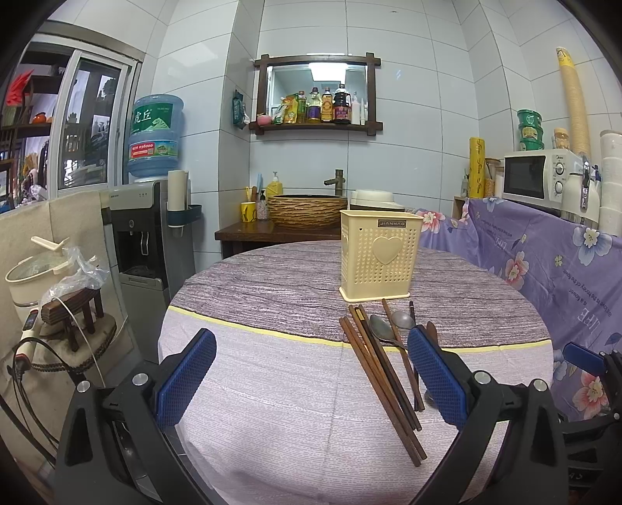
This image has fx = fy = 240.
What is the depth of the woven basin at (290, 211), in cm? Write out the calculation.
Real size ≈ 14.5 cm
Edge pixels: (307, 194), (307, 228)
Size in the image = 228 − 194 = 34 px
Distance from the camera = focal length × real size / size in the image = 240 × 14.5 / 34 = 102.4 cm
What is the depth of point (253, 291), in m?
0.448
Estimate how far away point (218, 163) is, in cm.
98.2
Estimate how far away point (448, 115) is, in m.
1.113
